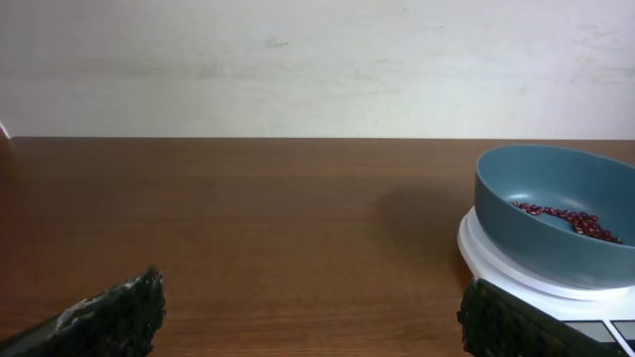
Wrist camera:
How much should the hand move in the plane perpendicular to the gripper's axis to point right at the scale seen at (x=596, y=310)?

Right by 23.2 cm, then down by 14.3 cm.

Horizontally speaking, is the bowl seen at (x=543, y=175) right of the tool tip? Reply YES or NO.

YES.

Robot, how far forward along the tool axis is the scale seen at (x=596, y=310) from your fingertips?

12.0 cm.

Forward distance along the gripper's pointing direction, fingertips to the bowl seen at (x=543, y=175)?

25.5 cm.

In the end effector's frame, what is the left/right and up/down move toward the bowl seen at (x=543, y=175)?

Right by 25.4 cm, then down by 8.2 cm.

